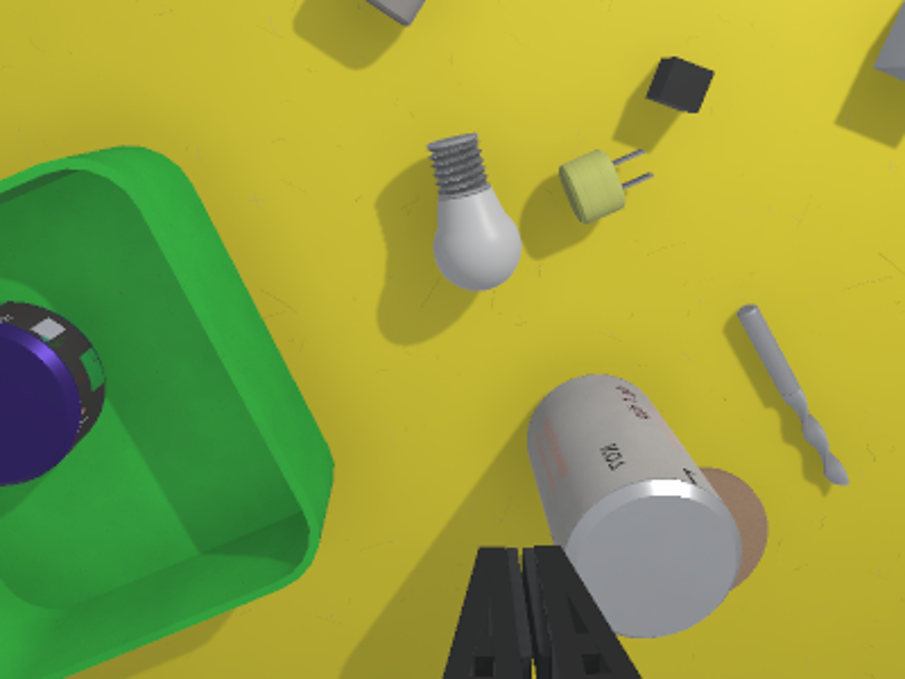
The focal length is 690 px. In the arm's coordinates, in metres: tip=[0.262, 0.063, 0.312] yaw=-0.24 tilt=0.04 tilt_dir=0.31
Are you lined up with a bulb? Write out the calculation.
Bulb: pixel (471, 218)
Spot straight below the gripper: (454, 242)
Error right in the picture ≈ 0.008 m
Error up in the picture ≈ 0.011 m
Picture right, in the arm's axes = (cos(yaw), sin(yaw)) = (cos(-0.24), sin(-0.24)) = (0.971, -0.238)
Picture up, in the arm's axes = (-sin(yaw), cos(yaw)) = (0.238, 0.971)
Move = error right × picture right + error up × picture up = 0.008 × (0.971, -0.238) + 0.011 × (0.238, 0.971) = (0.010, 0.009) m
New position = tip + move = (0.262, 0.063) + (0.010, 0.009) = (0.272, 0.072) m
Length of the move = √(0.010² + 0.009²) = 0.013 m
Lined up (within 0.02 m)? 0.013 < 0.02, so yes
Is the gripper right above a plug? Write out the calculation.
Plug: pixel (596, 184)
Spot straight below the gripper: (454, 242)
Error right in the picture ≈ 0.067 m
Error up in the picture ≈ 0.024 m
Picture right, in the arm's axes = (cos(yaw), sin(yaw)) = (cos(-0.24), sin(-0.24)) = (0.971, -0.238)
Picture up, in the arm's axes = (-sin(yaw), cos(yaw)) = (0.238, 0.971)
Move = error right × picture right + error up × picture up = 0.067 × (0.971, -0.238) + 0.024 × (0.238, 0.971) = (0.071, 0.007) m
New position = tip + move = (0.262, 0.063) + (0.071, 0.007) = (0.333, 0.070) m
Length of the move = √(0.071² + 0.007²) = 0.071 m
Lined up (within 0.02 m)? 0.071 ≥ 0.02, so no
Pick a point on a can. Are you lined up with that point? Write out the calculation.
Can: pixel (632, 508)
Spot straight below the gripper: (454, 242)
Error right in the picture ≈ 0.065 m
Error up in the picture ≈ -0.092 m
Picture right, in the arm's axes = (cos(yaw), sin(yaw)) = (cos(-0.24), sin(-0.24)) = (0.971, -0.238)
Picture up, in the arm's axes = (-sin(yaw), cos(yaw)) = (0.238, 0.971)
Move = error right × picture right + error up × picture up = 0.065 × (0.971, -0.238) + (-0.092) × (0.238, 0.971) = (0.041, -0.105) m
New position = tip + move = (0.262, 0.063) + (0.041, -0.105) = (0.303, -0.042) m
Length of the move = √(0.041² + (-0.105)²) = 0.113 m
Lined up (within 0.02 m)? 0.113 ≥ 0.02, so no
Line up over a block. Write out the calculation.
Block: pixel (679, 84)
Spot straight below the gripper: (454, 242)
Error right in the picture ≈ 0.108 m
Error up in the picture ≈ 0.070 m
Picture right, in the arm's axes = (cos(yaw), sin(yaw)) = (cos(-0.24), sin(-0.24)) = (0.971, -0.238)
Picture up, in the arm's axes = (-sin(yaw), cos(yaw)) = (0.238, 0.971)
Move = error right × picture right + error up × picture up = 0.108 × (0.971, -0.238) + 0.070 × (0.238, 0.971) = (0.122, 0.042) m
New position = tip + move = (0.262, 0.063) + (0.122, 0.042) = (0.384, 0.105) m
Length of the move = √(0.122² + 0.042²) = 0.129 m
Lined up already (within 0.02 m)? 0.129 ≥ 0.02, so no
